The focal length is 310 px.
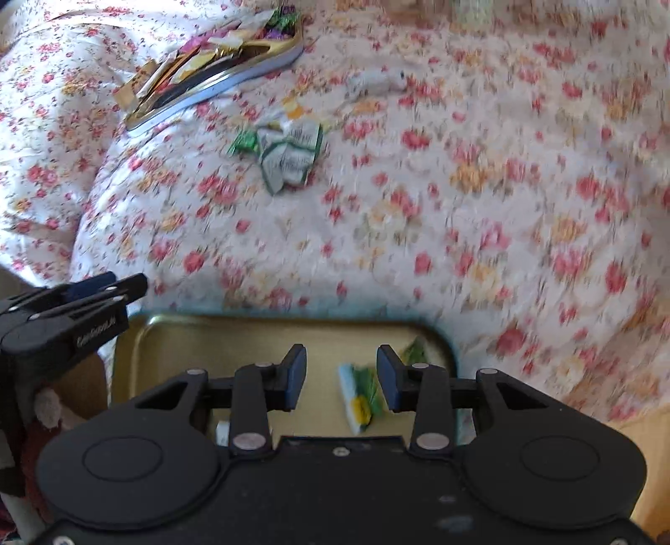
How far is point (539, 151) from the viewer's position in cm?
23.4

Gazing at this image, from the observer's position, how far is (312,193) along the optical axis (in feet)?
0.89

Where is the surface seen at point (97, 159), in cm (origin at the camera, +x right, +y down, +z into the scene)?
(-44.9, -21.0, 40.8)

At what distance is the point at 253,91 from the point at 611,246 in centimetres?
42.6

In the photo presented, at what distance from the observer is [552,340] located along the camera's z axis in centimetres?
20.5

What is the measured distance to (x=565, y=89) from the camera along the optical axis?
0.25m

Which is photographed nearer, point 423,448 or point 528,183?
point 423,448

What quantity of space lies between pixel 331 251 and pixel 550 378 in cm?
21.4

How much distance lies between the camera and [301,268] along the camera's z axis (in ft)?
0.81

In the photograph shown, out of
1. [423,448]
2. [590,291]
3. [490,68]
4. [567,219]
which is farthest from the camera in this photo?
[490,68]

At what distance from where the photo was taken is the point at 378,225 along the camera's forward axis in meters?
0.25

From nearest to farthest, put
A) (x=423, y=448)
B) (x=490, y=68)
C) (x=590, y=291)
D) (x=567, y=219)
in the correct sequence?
1. (x=423, y=448)
2. (x=590, y=291)
3. (x=567, y=219)
4. (x=490, y=68)

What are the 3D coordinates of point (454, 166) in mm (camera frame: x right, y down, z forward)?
(95, -93, 247)

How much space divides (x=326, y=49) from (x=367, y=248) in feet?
0.96

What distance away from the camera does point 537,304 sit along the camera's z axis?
0.20 meters

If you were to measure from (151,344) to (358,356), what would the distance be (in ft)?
0.70

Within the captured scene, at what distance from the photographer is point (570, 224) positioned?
21.0 cm

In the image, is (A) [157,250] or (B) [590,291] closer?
(B) [590,291]

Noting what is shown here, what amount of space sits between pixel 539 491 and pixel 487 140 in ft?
0.93

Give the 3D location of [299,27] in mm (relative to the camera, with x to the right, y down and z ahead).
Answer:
(-63, -348, 335)

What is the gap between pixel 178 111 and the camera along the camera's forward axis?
1.168 ft

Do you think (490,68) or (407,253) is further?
(490,68)

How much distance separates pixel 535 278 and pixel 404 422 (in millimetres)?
147
